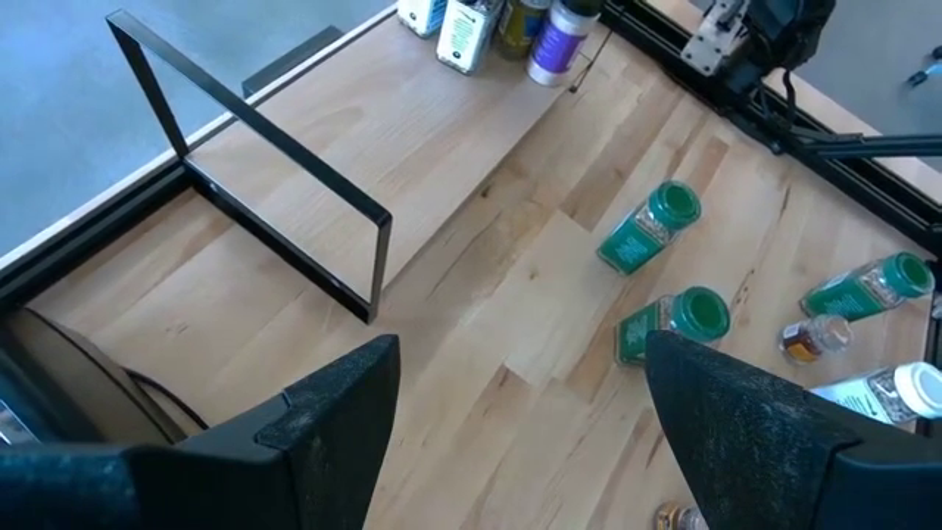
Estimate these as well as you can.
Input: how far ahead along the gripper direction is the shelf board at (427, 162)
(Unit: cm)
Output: 35.4 cm forward.
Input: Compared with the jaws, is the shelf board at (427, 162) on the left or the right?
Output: That's left.
